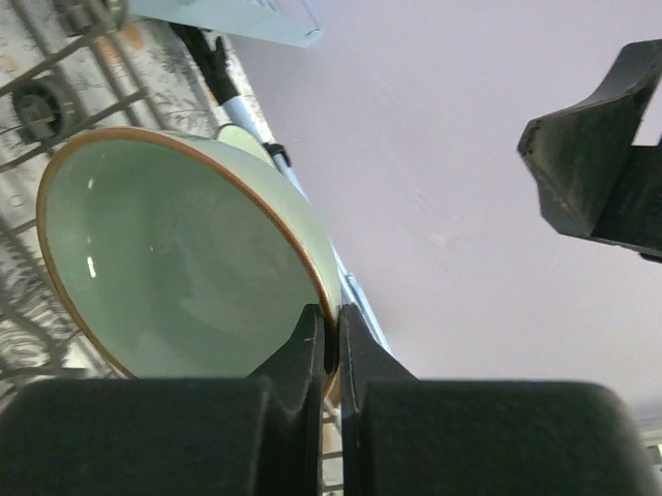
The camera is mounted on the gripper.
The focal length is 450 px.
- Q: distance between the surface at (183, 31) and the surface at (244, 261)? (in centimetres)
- About 31cm
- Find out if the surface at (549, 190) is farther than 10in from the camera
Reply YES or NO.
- NO
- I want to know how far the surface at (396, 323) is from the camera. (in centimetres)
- About 76cm
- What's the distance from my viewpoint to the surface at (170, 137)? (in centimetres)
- About 12cm
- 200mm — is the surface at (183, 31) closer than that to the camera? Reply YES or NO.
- NO
